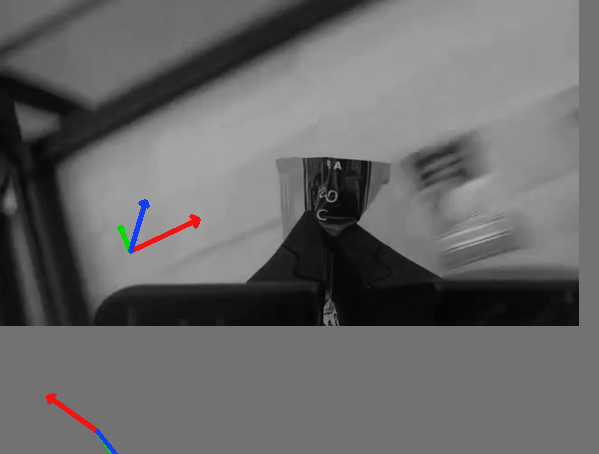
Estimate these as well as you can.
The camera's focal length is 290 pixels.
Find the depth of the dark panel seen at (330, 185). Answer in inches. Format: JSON {"value_in": 3.6}
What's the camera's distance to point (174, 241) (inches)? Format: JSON {"value_in": 8.3}
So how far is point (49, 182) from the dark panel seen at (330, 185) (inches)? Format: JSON {"value_in": 9.6}
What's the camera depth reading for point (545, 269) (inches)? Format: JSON {"value_in": 6.7}
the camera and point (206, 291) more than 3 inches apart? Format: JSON {"value": false}
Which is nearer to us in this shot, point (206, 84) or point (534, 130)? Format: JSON {"value": "point (534, 130)"}
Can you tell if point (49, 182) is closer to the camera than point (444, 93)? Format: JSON {"value": false}
